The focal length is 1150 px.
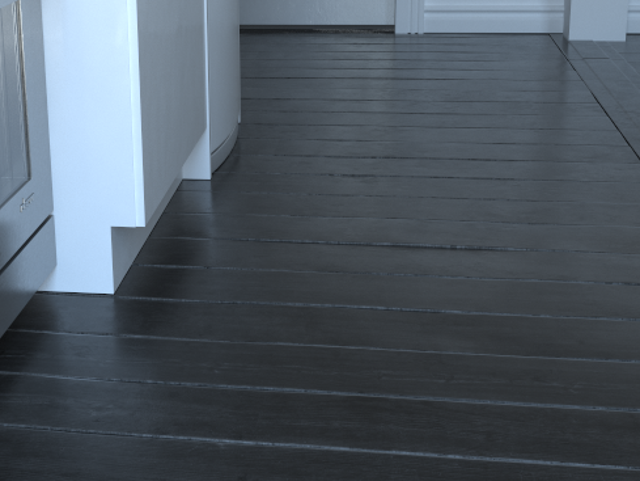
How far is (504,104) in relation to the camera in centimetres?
381

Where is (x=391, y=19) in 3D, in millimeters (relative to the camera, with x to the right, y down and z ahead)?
(319, -983, 5131)

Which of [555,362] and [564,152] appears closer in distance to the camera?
[555,362]

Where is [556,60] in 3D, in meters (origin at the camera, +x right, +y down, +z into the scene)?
(0.90, -0.69, 4.49)

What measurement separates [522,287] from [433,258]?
22 cm

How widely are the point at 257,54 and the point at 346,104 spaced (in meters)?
0.94

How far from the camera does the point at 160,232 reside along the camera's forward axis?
2.62 metres

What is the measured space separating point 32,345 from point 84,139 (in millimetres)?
406

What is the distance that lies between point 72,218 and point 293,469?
79 centimetres

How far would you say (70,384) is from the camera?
1.91 meters

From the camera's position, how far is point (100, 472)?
5.45 feet

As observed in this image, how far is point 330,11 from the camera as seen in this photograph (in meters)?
5.13

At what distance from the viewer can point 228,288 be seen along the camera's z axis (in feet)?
7.60

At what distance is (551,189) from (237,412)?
137cm

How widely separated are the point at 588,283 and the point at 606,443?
634 millimetres

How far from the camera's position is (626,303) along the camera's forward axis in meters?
2.28

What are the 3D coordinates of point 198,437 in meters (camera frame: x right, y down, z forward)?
(-0.19, 0.30, 1.76)

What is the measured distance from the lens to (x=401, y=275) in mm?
2394

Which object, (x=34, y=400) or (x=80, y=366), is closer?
(x=34, y=400)

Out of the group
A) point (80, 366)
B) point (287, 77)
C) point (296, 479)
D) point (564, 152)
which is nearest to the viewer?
point (296, 479)

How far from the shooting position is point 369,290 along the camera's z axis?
7.61 ft

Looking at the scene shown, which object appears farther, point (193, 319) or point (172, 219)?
point (172, 219)

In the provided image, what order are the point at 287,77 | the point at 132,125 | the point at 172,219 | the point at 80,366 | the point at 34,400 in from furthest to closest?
the point at 287,77 > the point at 172,219 > the point at 132,125 > the point at 80,366 > the point at 34,400
